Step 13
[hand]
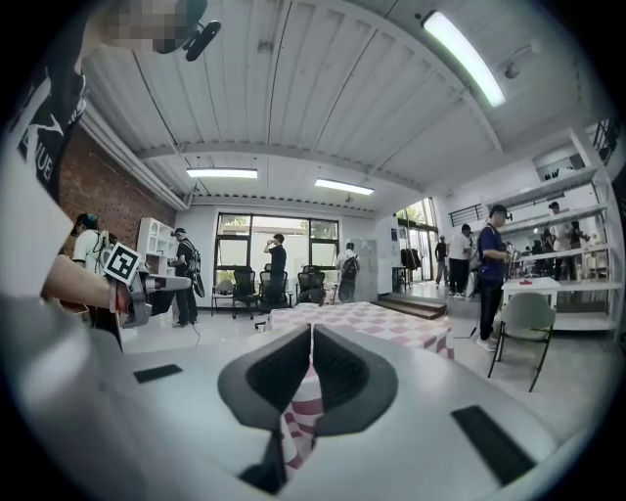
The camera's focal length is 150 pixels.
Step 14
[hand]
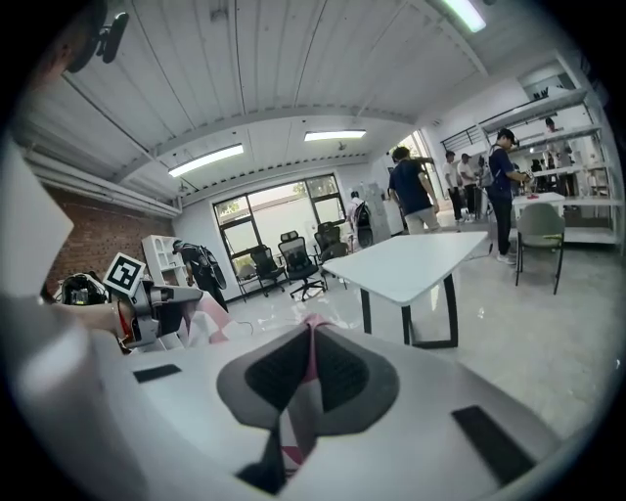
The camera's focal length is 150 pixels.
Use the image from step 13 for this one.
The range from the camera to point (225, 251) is 3.53 metres.
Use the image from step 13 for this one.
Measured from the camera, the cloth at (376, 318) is 0.76 metres away.
